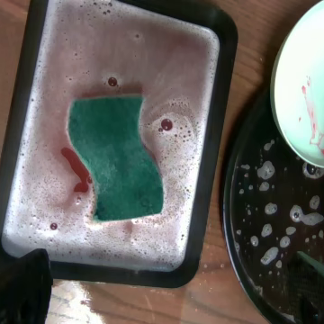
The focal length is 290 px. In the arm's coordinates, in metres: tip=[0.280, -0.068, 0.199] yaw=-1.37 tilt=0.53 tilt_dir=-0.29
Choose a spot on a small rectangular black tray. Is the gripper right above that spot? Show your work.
Small rectangular black tray: pixel (13, 216)
Going straight down, the gripper lands at: (114, 199)
Offset right in the picture ≈ -0.091 m
Offset up in the picture ≈ -0.015 m
Picture right, in the arm's axes = (cos(yaw), sin(yaw)) = (cos(-1.37), sin(-1.37)) = (0.199, -0.980)
Picture up, in the arm's axes = (-sin(yaw), cos(yaw)) = (0.980, 0.199)
Move = offset right × picture right + offset up × picture up = -0.091 × (0.199, -0.980) + (-0.015) × (0.980, 0.199) = (-0.033, 0.086) m
Goal = tip + move = (0.280, -0.068) + (-0.033, 0.086) = (0.247, 0.018) m
Distance to move = √((-0.033)² + 0.086²) = 0.092 m
Lined up (within 0.02 m)? 0.092 ≥ 0.02, so no
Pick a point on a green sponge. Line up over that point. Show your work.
Green sponge: pixel (117, 157)
Going straight down, the gripper lands at: (114, 199)
Offset right in the picture ≈ 0.001 m
Offset up in the picture ≈ 0.039 m
Picture right, in the arm's axes = (cos(yaw), sin(yaw)) = (cos(-1.37), sin(-1.37)) = (0.199, -0.980)
Picture up, in the arm's axes = (-sin(yaw), cos(yaw)) = (0.980, 0.199)
Move = offset right × picture right + offset up × picture up = 0.001 × (0.199, -0.980) + 0.039 × (0.980, 0.199) = (0.038, 0.007) m
Goal = tip + move = (0.280, -0.068) + (0.038, 0.007) = (0.318, -0.061) m
Distance to move = √(0.038² + 0.007²) = 0.039 m
Lined up to begin with (within 0.02 m)? 0.039 ≥ 0.02, so no
